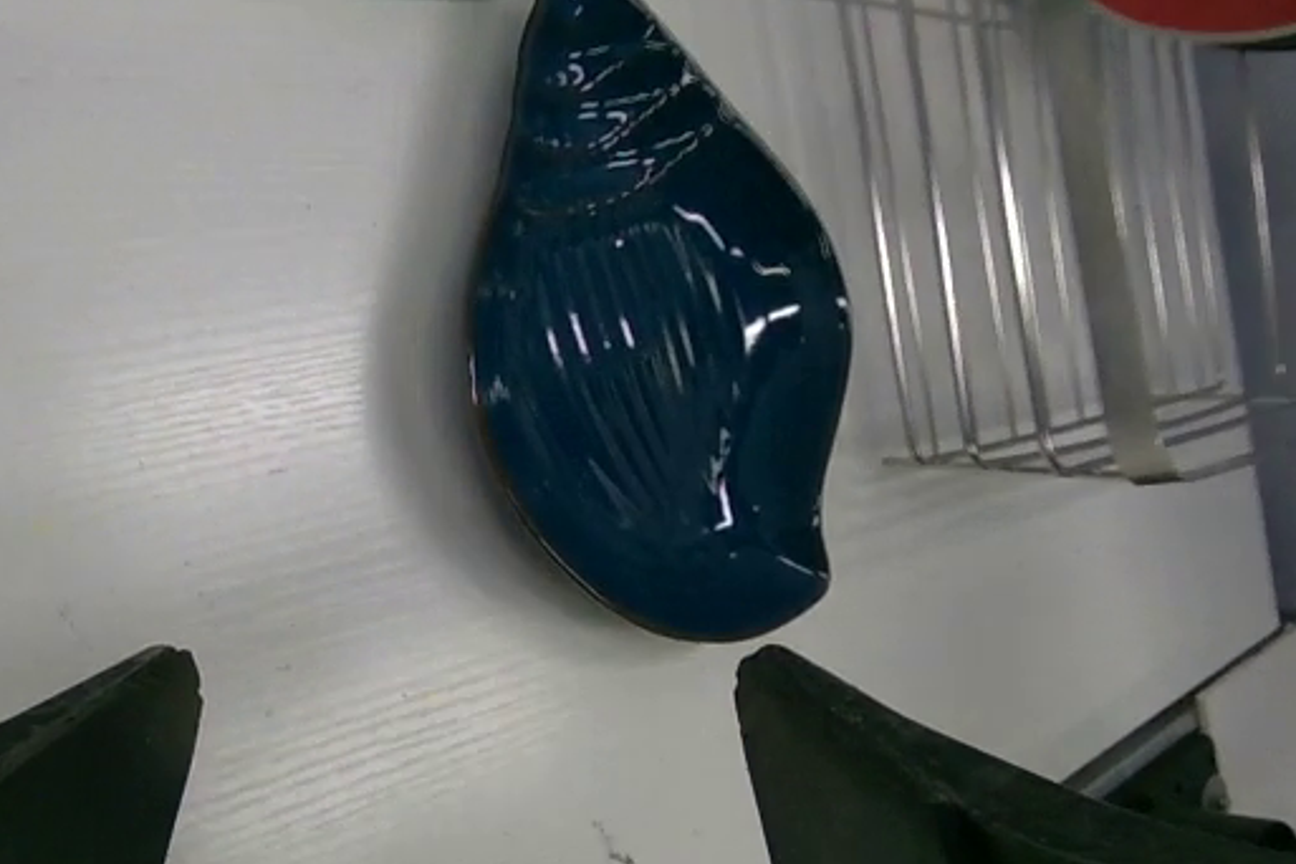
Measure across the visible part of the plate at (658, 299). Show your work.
Real size ~ 17.6 cm
Edges: (632, 620), (687, 57)
Size in pixels = sqrt((687 - 632)**2 + (620 - 57)**2) = 566 px
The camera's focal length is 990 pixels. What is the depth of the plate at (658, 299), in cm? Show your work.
Depth = focal length * real size / size in pixels = 990 * 17.6 / 566 = 30.8 cm
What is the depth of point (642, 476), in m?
0.291
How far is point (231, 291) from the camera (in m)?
0.251
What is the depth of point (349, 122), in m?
0.272
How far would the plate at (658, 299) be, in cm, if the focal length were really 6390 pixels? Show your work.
Depth = focal length * real size / size in pixels = 6390 * 17.6 / 566 = 198.7 cm
